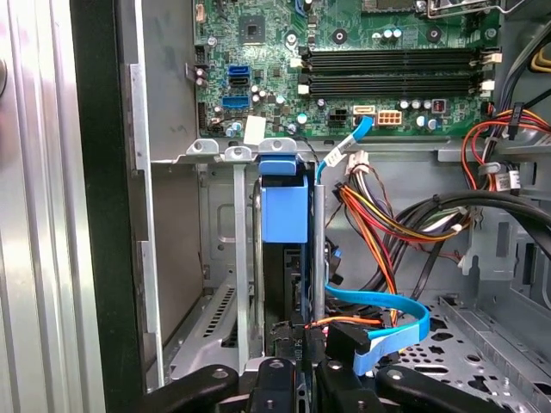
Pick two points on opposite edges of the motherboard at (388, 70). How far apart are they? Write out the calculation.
True size ≈ 24.2 cm
Edge pixels: (195, 70), (493, 70)
Apparent size = 493 − 195 = 298 px
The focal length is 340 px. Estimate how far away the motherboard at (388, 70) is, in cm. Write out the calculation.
Depth = focal length × true size ÷ apparent size = 340 × 24.2 ÷ 298 = 27.6 cm
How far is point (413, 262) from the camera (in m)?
0.314
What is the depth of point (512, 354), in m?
0.232
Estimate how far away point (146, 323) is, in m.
0.161
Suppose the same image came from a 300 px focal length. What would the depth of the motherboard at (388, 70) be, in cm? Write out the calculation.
Depth = focal length × true size ÷ apparent size = 300 × 24.2 ÷ 298 = 24.4 cm
